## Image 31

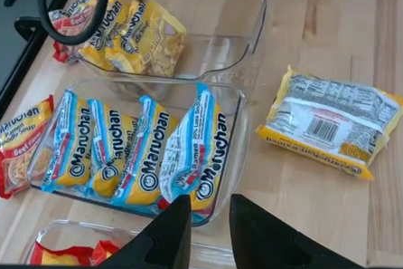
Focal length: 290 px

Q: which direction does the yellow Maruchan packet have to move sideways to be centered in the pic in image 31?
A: left
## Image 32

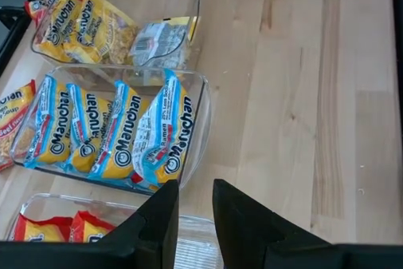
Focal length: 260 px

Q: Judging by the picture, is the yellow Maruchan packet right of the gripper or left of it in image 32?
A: left
